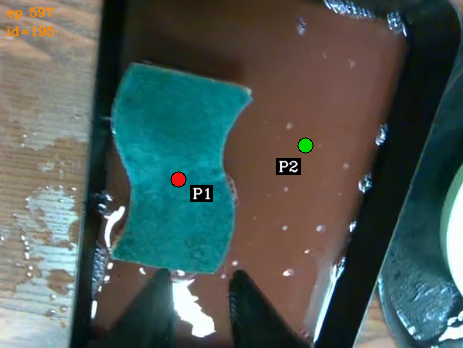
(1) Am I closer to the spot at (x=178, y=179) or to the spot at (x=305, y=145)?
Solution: closer: the spot at (x=178, y=179)
